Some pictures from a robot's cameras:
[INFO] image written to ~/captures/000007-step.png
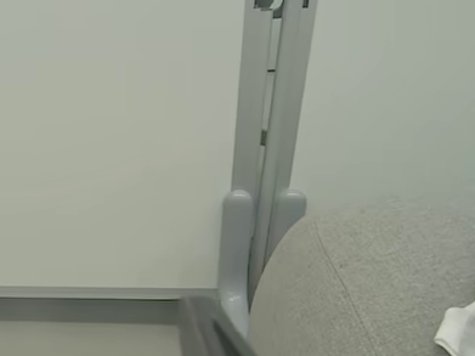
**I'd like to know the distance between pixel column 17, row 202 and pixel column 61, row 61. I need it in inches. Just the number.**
8.2

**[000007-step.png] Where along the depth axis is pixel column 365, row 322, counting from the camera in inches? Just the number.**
16.8

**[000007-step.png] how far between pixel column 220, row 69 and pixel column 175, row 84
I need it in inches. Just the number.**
2.2

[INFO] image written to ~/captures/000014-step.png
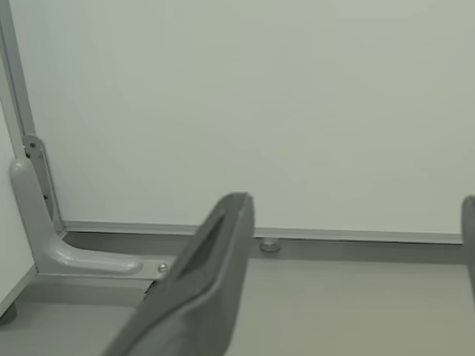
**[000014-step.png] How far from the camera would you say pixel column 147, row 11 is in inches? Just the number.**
30.8

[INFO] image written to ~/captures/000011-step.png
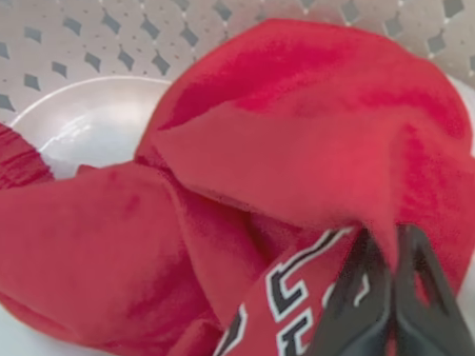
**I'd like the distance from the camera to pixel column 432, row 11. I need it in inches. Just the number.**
4.8

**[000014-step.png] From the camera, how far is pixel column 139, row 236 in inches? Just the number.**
39.0

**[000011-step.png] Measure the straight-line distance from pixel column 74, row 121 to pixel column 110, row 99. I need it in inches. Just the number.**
0.6

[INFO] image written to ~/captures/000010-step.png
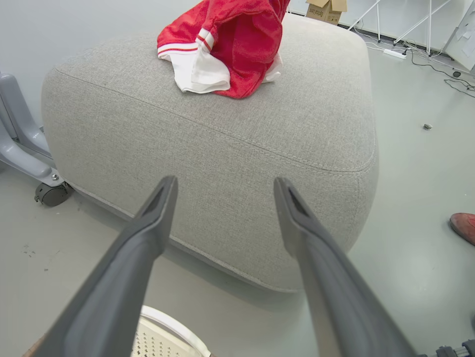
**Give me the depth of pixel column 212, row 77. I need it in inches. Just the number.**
12.1

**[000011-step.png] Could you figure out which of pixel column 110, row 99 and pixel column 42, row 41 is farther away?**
pixel column 110, row 99

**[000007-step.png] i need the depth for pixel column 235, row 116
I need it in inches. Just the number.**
32.2

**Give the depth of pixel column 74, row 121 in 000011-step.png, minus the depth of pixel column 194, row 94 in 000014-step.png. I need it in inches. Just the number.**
-25.0

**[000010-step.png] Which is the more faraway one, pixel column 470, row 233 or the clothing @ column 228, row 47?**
pixel column 470, row 233

